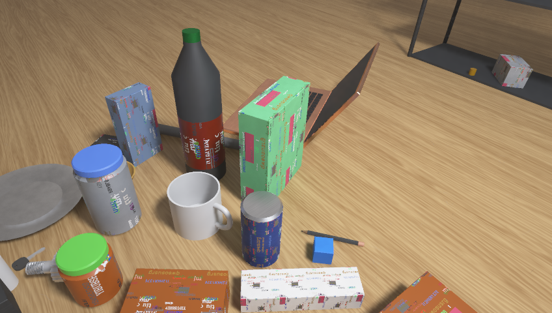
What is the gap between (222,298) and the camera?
0.458 m

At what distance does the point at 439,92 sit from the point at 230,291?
958mm

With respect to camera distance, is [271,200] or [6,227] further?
[6,227]

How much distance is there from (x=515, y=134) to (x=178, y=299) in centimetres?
96.6

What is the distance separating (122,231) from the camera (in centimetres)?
60.7

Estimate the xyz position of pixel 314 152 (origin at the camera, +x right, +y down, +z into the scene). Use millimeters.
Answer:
(94, -9, 834)

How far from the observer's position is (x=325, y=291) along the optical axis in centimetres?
50.0

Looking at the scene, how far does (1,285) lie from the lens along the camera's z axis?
1.531 ft

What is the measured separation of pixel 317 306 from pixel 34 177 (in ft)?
2.082

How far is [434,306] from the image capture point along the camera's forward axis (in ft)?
1.520

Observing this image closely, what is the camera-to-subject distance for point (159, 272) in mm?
485

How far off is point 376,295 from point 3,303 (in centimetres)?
53.2

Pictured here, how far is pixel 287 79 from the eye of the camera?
669mm

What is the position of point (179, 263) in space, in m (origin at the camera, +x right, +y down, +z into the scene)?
(-0.164, 0.180, 0.572)

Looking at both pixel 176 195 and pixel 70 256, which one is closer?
pixel 70 256

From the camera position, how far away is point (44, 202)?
664mm

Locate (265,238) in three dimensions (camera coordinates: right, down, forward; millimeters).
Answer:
(-17, 127, 522)

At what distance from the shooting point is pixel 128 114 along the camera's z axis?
696 mm

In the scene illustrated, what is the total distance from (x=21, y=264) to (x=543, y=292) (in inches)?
33.83

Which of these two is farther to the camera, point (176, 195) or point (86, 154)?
point (176, 195)

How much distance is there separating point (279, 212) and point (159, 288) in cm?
19.7

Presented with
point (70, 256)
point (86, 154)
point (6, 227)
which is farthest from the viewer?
point (6, 227)

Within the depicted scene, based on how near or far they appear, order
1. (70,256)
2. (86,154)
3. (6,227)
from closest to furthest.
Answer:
(70,256) < (86,154) < (6,227)
